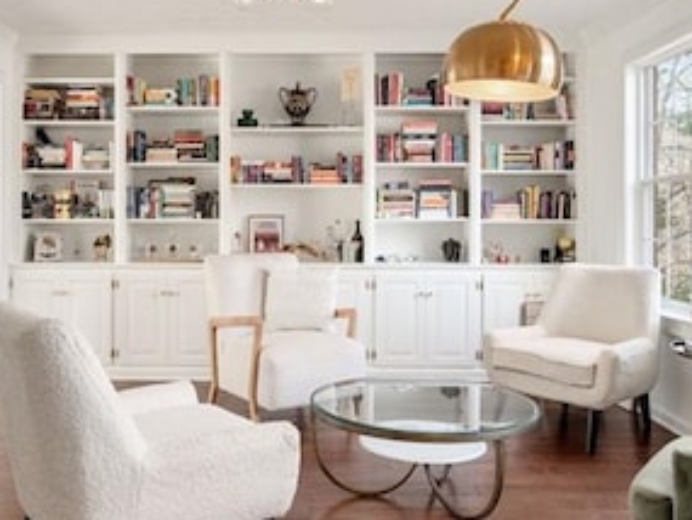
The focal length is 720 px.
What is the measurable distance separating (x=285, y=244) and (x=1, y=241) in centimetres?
204

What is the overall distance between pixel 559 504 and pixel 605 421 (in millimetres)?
1424

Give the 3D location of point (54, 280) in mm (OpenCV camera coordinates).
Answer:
(-2114, 146, 5047)

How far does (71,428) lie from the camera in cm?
187

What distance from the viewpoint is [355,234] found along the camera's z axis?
543 cm

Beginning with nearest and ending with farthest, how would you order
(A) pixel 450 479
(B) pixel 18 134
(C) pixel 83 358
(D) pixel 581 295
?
(C) pixel 83 358
(A) pixel 450 479
(D) pixel 581 295
(B) pixel 18 134

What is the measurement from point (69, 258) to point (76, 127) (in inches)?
39.7

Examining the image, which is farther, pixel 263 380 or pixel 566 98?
pixel 566 98

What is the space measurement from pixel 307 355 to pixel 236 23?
2367mm

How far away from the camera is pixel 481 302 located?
5248 mm

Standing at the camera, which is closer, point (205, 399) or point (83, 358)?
point (83, 358)

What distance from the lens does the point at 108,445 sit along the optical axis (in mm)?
1909

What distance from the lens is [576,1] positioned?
4.47m

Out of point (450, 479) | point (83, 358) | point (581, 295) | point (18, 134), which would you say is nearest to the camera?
point (83, 358)

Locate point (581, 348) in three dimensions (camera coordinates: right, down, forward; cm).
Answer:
(124, 47, 396)

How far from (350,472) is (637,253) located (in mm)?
2469

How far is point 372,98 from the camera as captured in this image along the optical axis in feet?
17.0

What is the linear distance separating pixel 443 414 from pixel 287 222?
2.81 metres

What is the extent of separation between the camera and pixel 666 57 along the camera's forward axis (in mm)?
4351

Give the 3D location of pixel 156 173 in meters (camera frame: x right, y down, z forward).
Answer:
(-1.47, -0.67, 5.41)

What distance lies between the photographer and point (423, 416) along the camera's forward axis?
2.95 metres

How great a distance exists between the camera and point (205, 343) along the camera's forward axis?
5.11 m

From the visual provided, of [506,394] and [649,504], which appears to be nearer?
[649,504]
